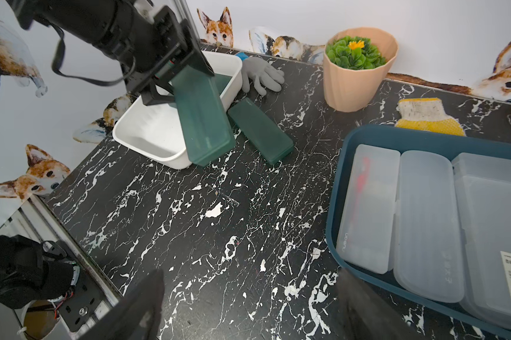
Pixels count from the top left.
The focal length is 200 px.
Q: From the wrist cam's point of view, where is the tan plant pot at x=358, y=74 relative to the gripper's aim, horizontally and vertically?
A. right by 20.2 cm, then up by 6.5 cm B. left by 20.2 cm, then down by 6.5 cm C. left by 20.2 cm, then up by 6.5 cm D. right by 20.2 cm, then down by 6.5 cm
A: A. right by 20.2 cm, then up by 6.5 cm
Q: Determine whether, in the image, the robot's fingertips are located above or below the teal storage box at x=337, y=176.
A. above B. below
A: B. below
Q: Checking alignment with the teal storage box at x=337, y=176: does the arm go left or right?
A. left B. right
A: B. right
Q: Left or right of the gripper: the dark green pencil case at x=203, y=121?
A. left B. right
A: A. left
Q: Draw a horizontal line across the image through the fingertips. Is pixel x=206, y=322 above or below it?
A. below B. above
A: A. below
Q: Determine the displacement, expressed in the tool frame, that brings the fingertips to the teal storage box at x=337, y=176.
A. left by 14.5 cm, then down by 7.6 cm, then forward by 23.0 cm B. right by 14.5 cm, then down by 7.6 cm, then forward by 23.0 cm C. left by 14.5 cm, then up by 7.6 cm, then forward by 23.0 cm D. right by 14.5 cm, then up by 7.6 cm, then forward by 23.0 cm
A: B. right by 14.5 cm, then down by 7.6 cm, then forward by 23.0 cm
